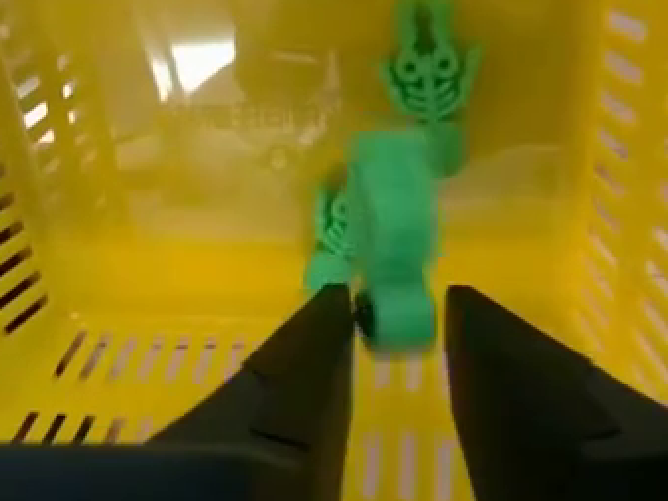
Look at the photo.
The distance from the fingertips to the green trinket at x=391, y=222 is 2.3 centimetres.
